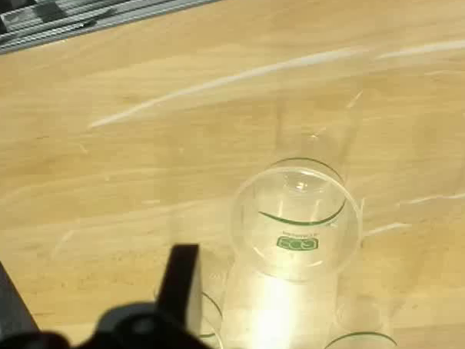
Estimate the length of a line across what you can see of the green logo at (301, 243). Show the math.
Physical span ≈ 3.8 cm
Endpoints: (276, 242), (317, 245)
Span in the image = sqrt((317 - 276)^2 + (245 - 242)^2) = 41 px
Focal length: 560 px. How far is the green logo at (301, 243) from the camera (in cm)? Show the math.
Distance from the camera = focal length * physical span / span in the image = 560 * 3.8 / 41 = 51.9 cm
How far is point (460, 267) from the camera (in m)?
0.50
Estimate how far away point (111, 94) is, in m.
0.47
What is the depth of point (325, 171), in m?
0.48
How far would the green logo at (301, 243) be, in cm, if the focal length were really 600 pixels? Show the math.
Distance from the camera = focal length * physical span / span in the image = 600 * 3.8 / 41 = 55.6 cm
